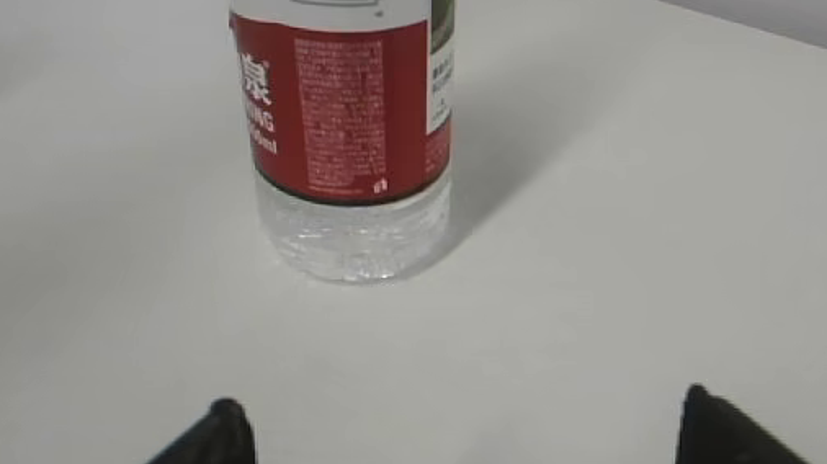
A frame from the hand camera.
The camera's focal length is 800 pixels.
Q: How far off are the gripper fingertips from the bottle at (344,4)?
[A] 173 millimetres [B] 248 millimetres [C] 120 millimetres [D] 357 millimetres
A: C
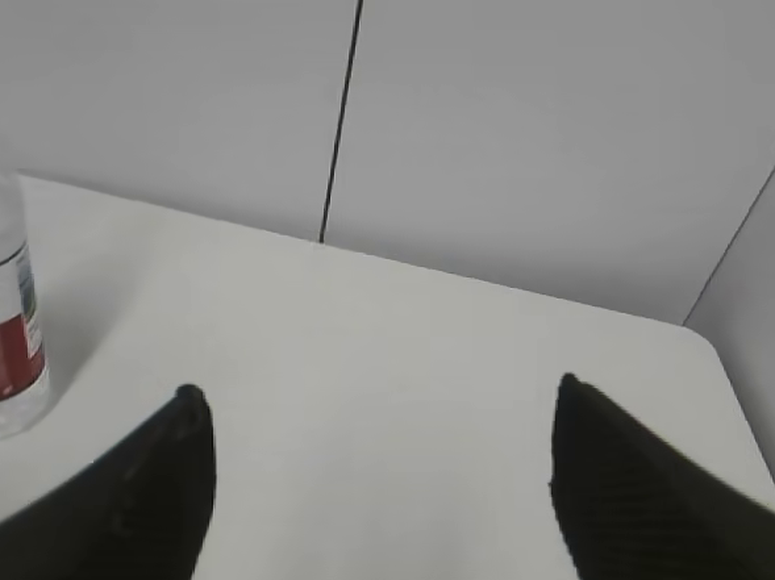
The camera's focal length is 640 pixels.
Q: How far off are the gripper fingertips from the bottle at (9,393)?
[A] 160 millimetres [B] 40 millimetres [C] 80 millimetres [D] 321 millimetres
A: D
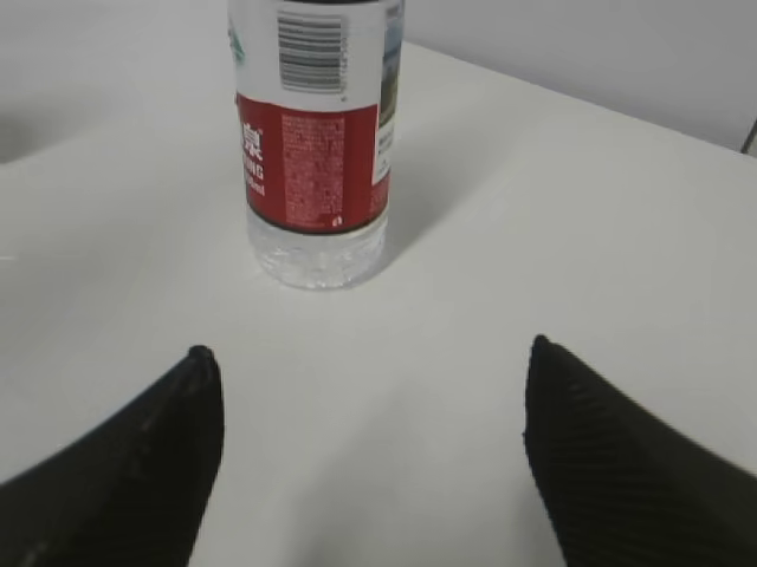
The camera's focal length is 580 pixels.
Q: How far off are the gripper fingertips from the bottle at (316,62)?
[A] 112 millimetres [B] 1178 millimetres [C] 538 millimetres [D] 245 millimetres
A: A
